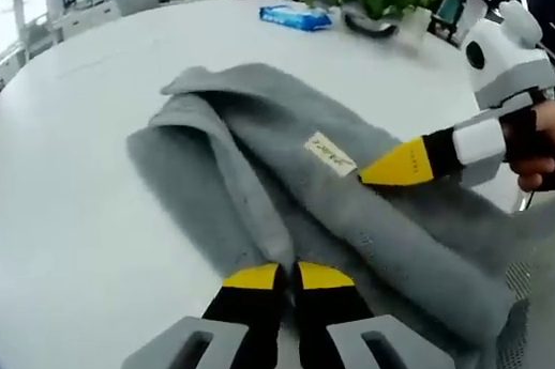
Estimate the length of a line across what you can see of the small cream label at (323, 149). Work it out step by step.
Physical size ≈ 3.7 cm
Endpoints: (310, 138), (349, 172)
Size in pixels = √((349 − 310)² + (172 − 138)²) = 52 px
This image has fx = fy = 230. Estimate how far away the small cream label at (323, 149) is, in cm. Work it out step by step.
Depth = focal length × physical size ÷ size in pixels = 230 × 3.7 ÷ 52 = 16.4 cm
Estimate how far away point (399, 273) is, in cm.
10.5
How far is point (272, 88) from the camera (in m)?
0.222
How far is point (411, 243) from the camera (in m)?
0.110
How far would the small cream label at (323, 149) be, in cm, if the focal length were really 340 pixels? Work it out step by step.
Depth = focal length × physical size ÷ size in pixels = 340 × 3.7 ÷ 52 = 24.2 cm
